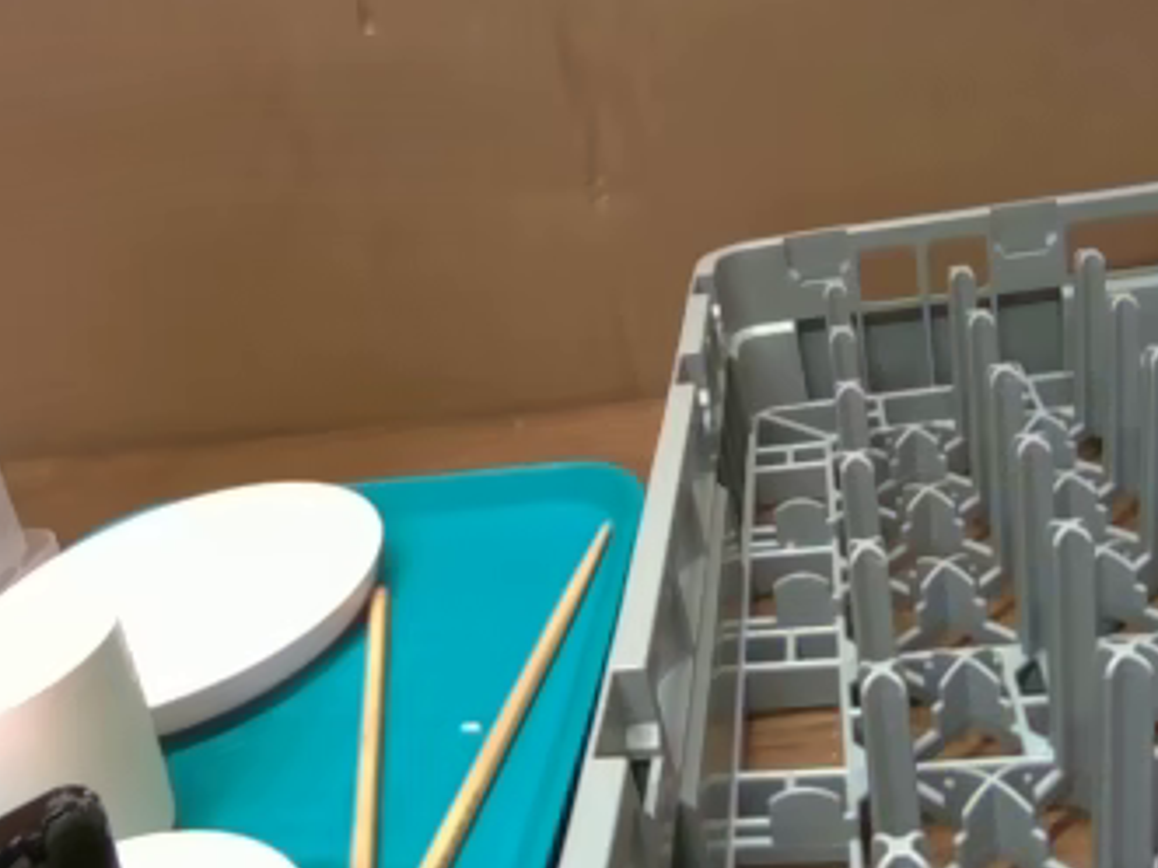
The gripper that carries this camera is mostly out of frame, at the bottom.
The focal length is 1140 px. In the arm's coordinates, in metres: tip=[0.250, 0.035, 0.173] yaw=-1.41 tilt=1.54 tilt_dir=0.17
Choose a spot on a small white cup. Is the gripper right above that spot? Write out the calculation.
Small white cup: at (1, 715)
Spot straight below the gripper: below the image
Offset right in the image: about -0.203 m
Offset up in the image: about 0.176 m
Image right, in the arm's axes = (cos(yaw), sin(yaw)) = (cos(-1.41), sin(-1.41)) = (0.160, -0.987)
Image up, in the arm's axes = (-sin(yaw), cos(yaw)) = (0.987, 0.160)
Move = offset right * image right + offset up * image up = -0.203 * (0.160, -0.987) + 0.176 * (0.987, 0.160) = (0.141, 0.229) m
Target = tip + move = (0.250, 0.035) + (0.141, 0.229) = (0.391, 0.264) m
Length of the move = sqrt(0.141^2 + 0.229^2) = 0.269 m
Lined up (within 0.02 m)? 0.269 >= 0.02, so no
